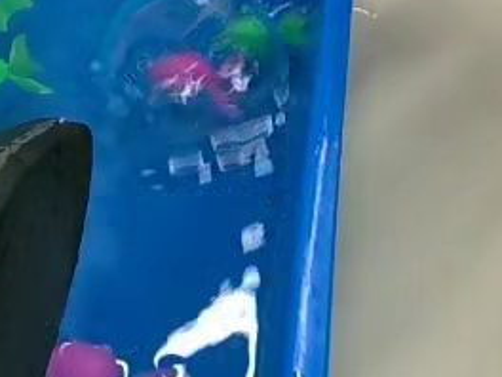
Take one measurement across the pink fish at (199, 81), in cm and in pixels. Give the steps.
Real span ≈ 3.0 cm
Edge pixels: (157, 60), (228, 96)
Apparent span = √((228 − 157)² + (96 − 60)²) = 80 px
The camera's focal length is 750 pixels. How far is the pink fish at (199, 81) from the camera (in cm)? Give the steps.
Distance from the camera = focal length × real span / apparent span = 750 × 3.0 / 80 = 28.1 cm
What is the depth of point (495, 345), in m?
0.249
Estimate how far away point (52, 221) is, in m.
0.082
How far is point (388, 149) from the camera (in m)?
0.288
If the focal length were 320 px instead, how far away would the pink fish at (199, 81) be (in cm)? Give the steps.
Distance from the camera = focal length × real span / apparent span = 320 × 3.0 / 80 = 12.0 cm
